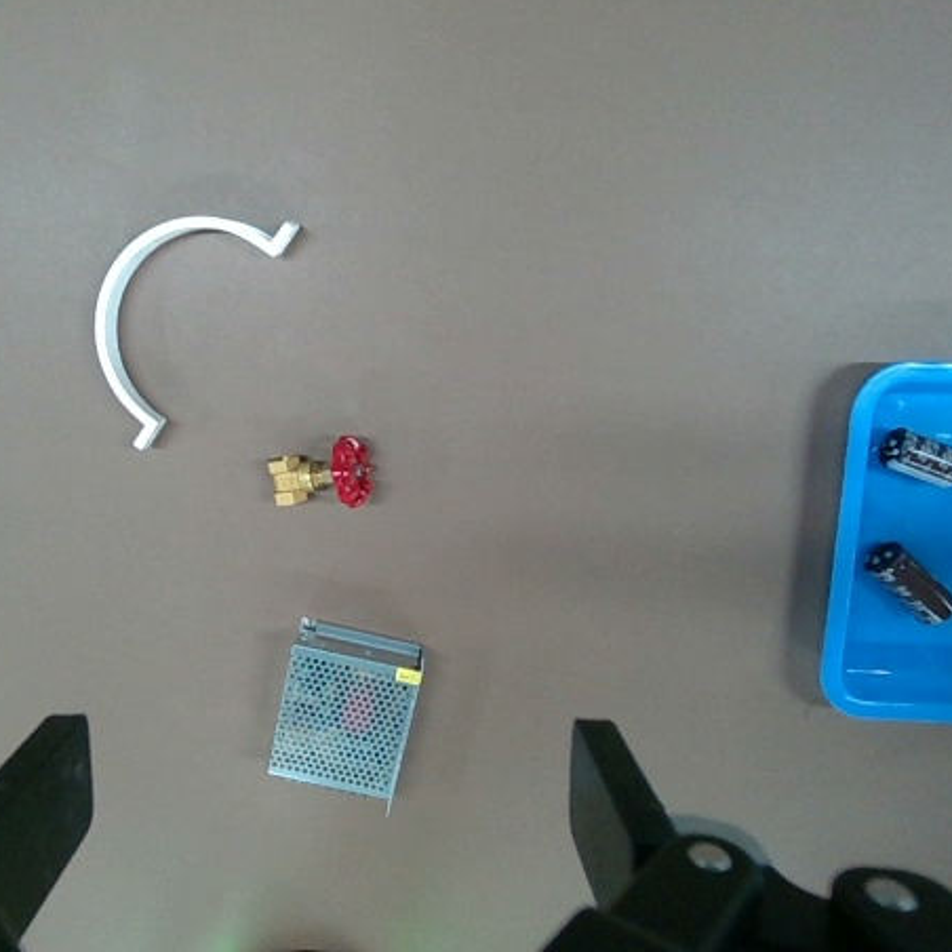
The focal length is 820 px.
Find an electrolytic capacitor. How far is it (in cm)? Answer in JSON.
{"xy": [925, 595], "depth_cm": 58.4}
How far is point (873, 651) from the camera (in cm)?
62.2
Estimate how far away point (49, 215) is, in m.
0.600
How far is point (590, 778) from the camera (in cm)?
13.6
